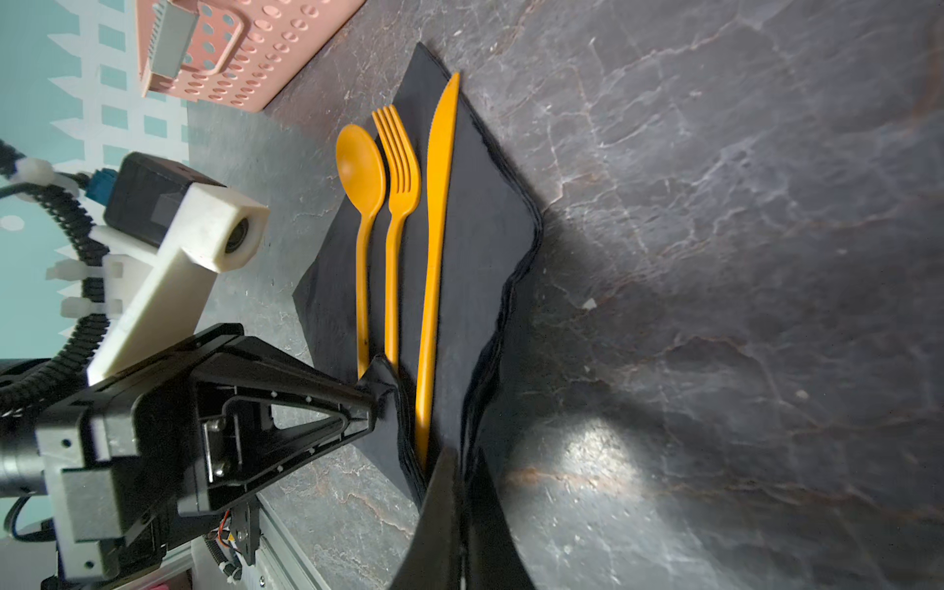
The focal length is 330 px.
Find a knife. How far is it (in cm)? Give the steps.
Pixel: (438, 178)
Edges: (415, 454), (446, 87)
Apparent size = √((446 - 415)² + (454 - 87)²) = 368 px
Actual size ≈ 16.3 cm
Distance = focal length × actual size / apparent size = 330 × 16.3 / 368 = 14.6 cm
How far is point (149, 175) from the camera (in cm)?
13.2
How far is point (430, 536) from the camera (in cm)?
6.4
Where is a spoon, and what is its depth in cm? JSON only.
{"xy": [360, 168], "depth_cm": 18.1}
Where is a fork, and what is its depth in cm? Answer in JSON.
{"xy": [401, 168], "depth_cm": 16.7}
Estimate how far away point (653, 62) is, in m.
0.098
